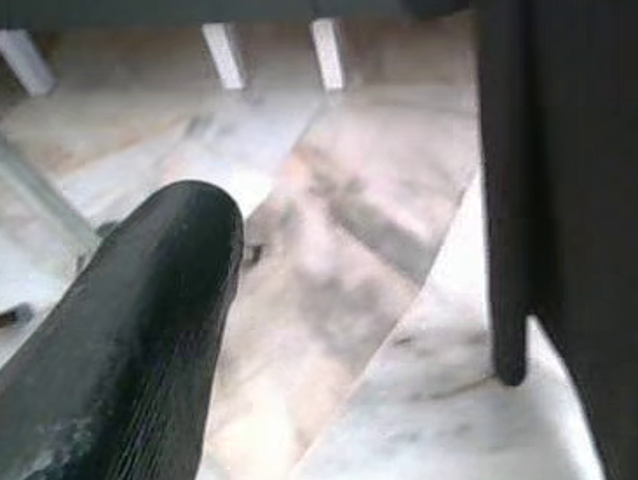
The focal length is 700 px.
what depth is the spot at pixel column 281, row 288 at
From the viewpoint of this photo, the spot at pixel column 281, row 288 is 97.9 cm away.
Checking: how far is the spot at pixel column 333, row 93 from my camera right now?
The range from the camera to the spot at pixel column 333, row 93 is 119.0 cm.
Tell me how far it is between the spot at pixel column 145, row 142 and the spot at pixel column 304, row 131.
Straight-line distance, the spot at pixel column 145, row 142 to the spot at pixel column 304, row 131: 27.6 cm.
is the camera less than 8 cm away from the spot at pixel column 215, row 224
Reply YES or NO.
NO
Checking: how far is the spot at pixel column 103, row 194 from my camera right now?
The spot at pixel column 103, row 194 has a depth from the camera of 116.0 cm.
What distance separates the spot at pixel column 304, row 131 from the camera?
Along the camera's viewing axis, the spot at pixel column 304, row 131 is 115.3 cm out.
